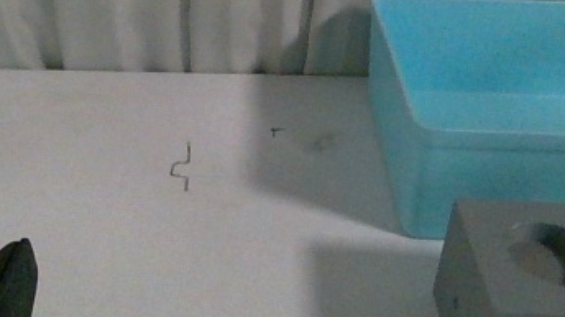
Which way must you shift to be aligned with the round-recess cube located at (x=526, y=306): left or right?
Confirmed: right.

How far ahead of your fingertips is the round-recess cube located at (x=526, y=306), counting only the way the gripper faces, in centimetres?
Around 15.3 cm forward.

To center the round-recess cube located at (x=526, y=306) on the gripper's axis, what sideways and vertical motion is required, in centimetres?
You'd move 13.8 cm right and 17.5 cm down.

